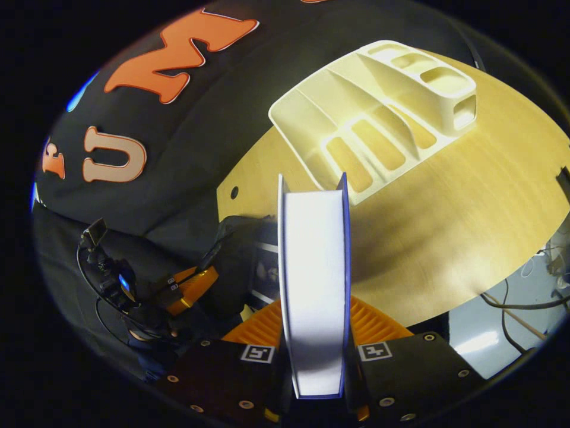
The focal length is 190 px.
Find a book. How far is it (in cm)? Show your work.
Position in the image: (315, 285)
Endpoints: (279, 287), (350, 287)
Size in pixels = 350 - 279 = 71 px
Real size ≈ 3.4 cm
Depth = focal length * real size / size in pixels = 190 * 3.4 / 71 = 9.1 cm
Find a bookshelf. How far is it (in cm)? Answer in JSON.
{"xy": [374, 113], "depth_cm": 37.5}
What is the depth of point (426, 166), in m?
0.291
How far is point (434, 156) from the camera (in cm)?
28.1
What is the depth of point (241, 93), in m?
0.418
